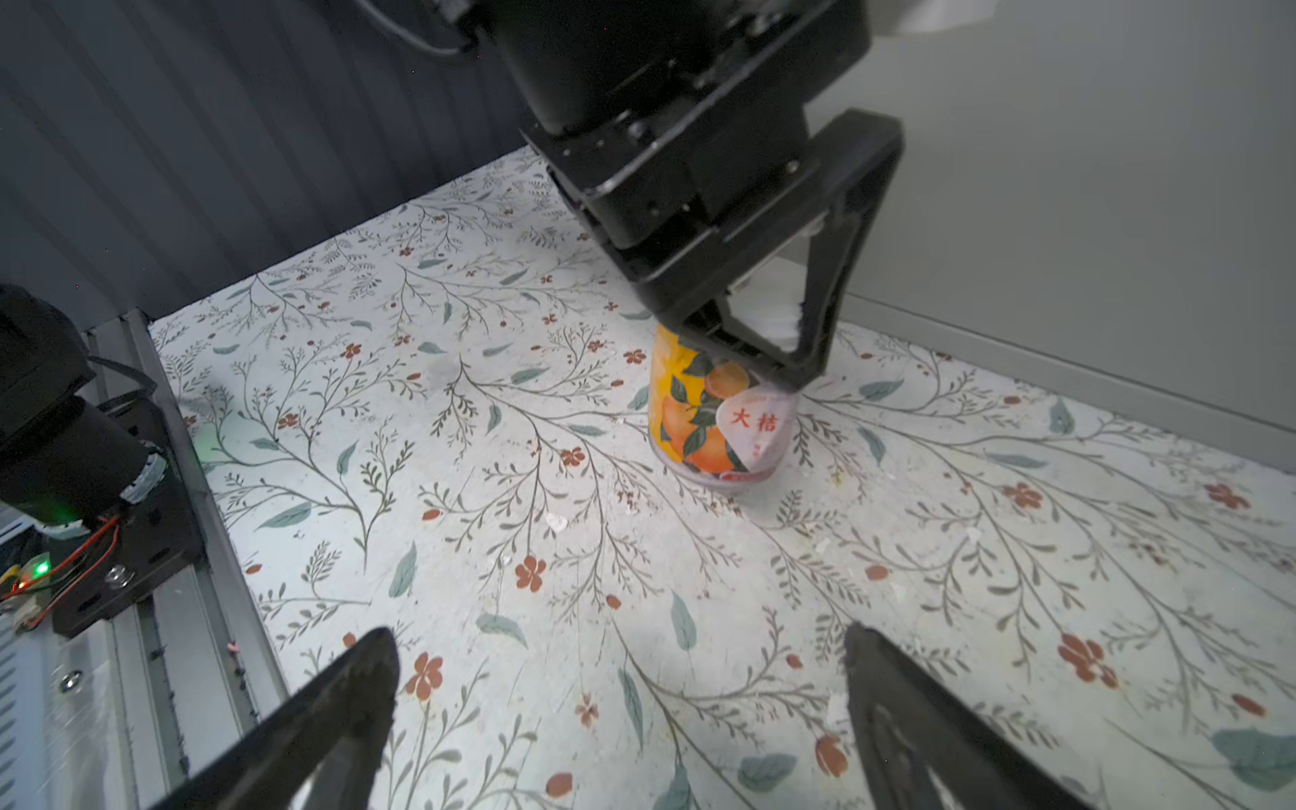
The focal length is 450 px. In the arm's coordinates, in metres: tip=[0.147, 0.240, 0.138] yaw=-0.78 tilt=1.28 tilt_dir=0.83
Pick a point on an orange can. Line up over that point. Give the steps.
Orange can: at (722, 420)
Where the gripper would land: (659, 776)
Offset right in the picture ~ 0.037 m
Offset up in the picture ~ 0.088 m
Picture right, in the arm's axes = (cos(yaw), sin(yaw)) = (cos(-0.78), sin(-0.78)) = (0.711, -0.703)
Picture up, in the arm's axes = (-sin(yaw), cos(yaw)) = (0.703, 0.711)
Move = offset right * picture right + offset up * picture up = 0.037 * (0.711, -0.703) + 0.088 * (0.703, 0.711) = (0.088, 0.037) m
New position = tip + move = (0.147, 0.240) + (0.088, 0.037) = (0.235, 0.277) m
Length of the move = sqrt(0.088**2 + 0.037**2) = 0.095 m
Lined up to begin with (within 0.02 m)? 0.095 >= 0.02, so no
